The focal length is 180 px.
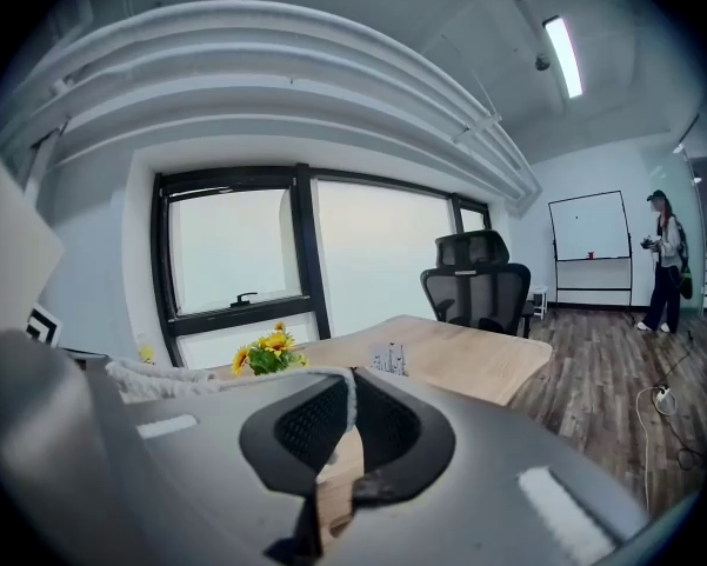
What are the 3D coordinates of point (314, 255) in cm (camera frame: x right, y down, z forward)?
(-23.4, -16.3, 105.0)

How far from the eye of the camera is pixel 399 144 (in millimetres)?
1035

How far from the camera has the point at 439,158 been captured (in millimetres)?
1215

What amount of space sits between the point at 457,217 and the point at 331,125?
1.570 metres

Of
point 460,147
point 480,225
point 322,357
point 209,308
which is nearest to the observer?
point 322,357

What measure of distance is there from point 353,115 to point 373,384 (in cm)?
131.0

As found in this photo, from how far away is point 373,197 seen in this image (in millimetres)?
1323

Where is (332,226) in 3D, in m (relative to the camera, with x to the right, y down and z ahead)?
(-0.144, -0.385, 1.173)

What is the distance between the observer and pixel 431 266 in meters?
1.616

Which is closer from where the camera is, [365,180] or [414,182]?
[365,180]

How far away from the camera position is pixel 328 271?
1160 millimetres

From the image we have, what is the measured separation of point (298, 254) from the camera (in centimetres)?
107.1

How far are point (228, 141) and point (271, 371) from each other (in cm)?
103.0

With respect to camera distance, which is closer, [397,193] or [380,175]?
[380,175]

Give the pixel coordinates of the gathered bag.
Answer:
[158, 379]

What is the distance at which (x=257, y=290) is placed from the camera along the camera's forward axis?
1004 mm

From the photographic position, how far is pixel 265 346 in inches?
17.39

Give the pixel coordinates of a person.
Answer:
[664,259]

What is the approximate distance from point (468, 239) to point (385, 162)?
0.827m
